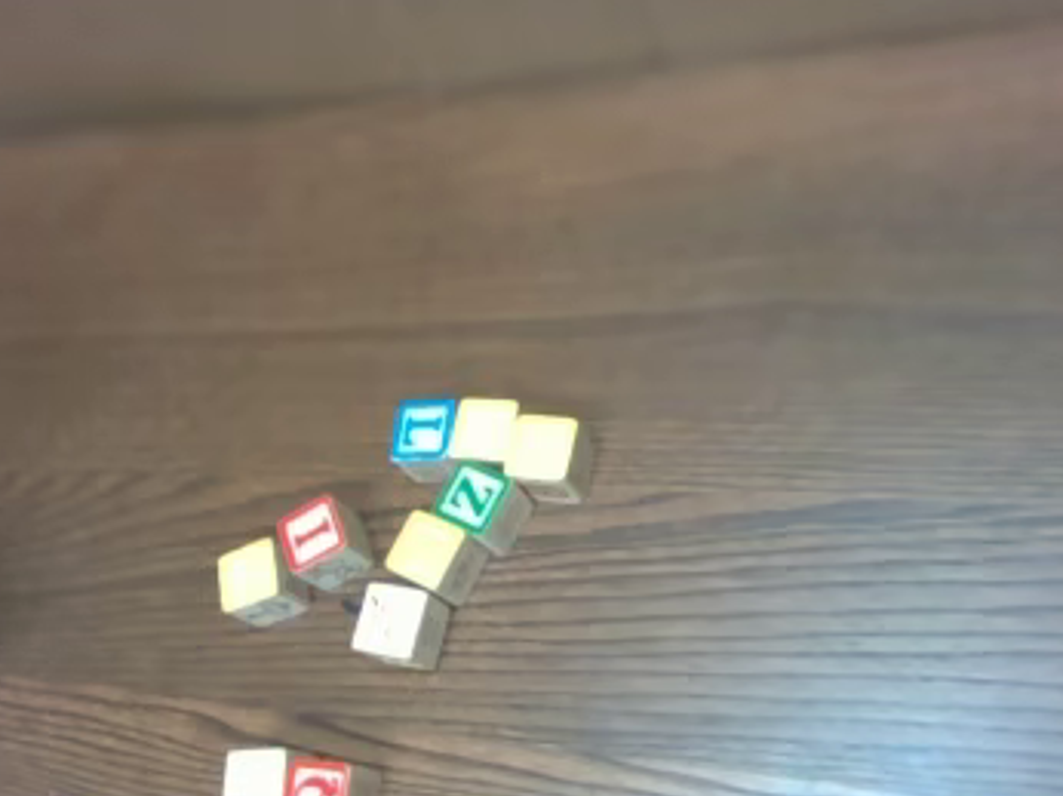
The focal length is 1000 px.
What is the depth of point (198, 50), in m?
0.602
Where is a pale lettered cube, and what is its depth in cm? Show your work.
Position in the image: (400, 619)
Endpoints: (359, 612), (444, 638)
Span in the image = sqrt((444 - 359)^2 + (638 - 612)^2) = 89 px
Physical span: about 3.9 cm
Distance from the camera = focal length * physical span / span in the image = 1000 * 3.9 / 89 = 43.8 cm
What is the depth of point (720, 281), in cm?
48.7
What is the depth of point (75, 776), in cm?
49.4
